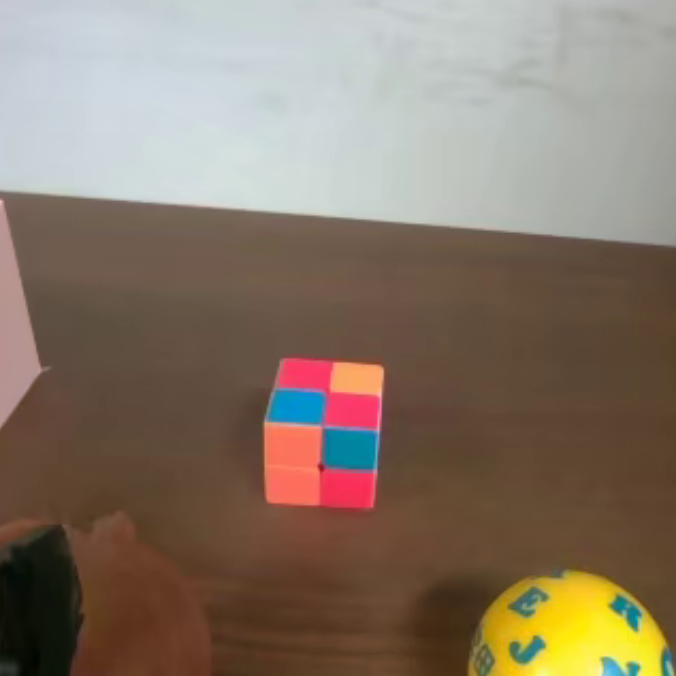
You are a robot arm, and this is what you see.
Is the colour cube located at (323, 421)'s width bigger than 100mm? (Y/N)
N
